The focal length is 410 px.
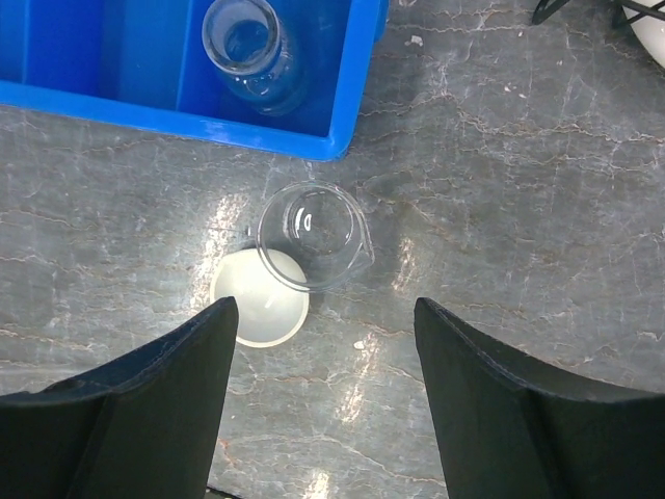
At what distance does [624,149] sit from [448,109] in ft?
0.375

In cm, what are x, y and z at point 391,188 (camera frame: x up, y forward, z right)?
(4.1, 26.7, 4.0)

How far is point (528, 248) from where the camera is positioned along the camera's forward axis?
0.878ft

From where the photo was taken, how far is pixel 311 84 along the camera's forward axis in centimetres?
25.8

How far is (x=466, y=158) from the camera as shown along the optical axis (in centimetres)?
26.1

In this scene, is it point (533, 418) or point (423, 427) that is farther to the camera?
point (423, 427)

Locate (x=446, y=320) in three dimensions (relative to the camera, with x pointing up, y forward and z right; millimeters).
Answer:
(-20, 115, 33)

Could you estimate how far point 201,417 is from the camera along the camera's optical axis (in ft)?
0.351

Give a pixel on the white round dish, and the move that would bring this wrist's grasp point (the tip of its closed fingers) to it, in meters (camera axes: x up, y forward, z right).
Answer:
(260,301), offset (-0.013, 0.119, -0.044)

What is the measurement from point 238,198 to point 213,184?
1.9 centimetres

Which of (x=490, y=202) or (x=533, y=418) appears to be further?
(x=490, y=202)

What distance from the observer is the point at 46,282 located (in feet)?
0.962

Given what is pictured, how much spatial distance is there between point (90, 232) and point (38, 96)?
0.120 m

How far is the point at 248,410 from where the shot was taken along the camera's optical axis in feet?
0.979

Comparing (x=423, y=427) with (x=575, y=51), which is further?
(x=423, y=427)

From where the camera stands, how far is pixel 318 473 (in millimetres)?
303

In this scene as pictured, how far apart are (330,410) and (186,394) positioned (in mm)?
217

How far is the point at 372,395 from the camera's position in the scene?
29.1cm
